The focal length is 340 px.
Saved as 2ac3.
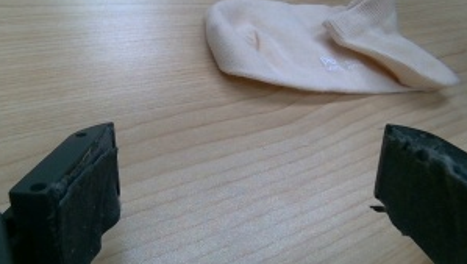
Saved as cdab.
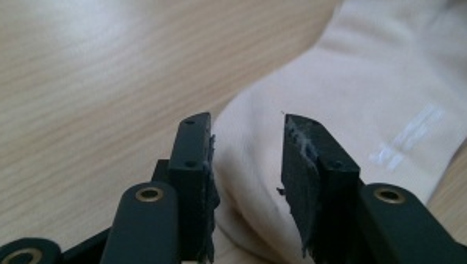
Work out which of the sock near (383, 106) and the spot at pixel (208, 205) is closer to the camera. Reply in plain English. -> The spot at pixel (208, 205) is closest.
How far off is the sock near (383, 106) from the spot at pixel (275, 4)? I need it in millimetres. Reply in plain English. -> approx 93 mm
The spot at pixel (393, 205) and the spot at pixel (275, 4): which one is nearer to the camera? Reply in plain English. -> Should be the spot at pixel (393, 205).
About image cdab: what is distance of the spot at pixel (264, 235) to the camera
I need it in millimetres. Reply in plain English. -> 114 mm, roughly.
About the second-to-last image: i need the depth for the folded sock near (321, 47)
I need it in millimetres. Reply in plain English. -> About 205 mm from the camera.
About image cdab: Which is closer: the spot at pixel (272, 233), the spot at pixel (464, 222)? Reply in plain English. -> That would be the spot at pixel (272, 233).
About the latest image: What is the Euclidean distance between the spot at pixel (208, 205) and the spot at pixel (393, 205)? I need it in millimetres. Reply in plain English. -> Around 40 mm.
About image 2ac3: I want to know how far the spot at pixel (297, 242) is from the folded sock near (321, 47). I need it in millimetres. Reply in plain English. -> 126 mm
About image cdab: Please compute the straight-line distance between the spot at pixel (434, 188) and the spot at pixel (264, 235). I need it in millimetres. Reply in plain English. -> About 83 mm, straight-line.
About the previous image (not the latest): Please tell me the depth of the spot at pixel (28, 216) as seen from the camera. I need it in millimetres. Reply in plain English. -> It's roughly 59 mm from the lens.
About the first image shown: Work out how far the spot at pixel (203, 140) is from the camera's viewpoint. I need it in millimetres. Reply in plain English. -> It's roughly 141 mm from the lens.
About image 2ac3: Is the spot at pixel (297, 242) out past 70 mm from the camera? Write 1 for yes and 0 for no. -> 1
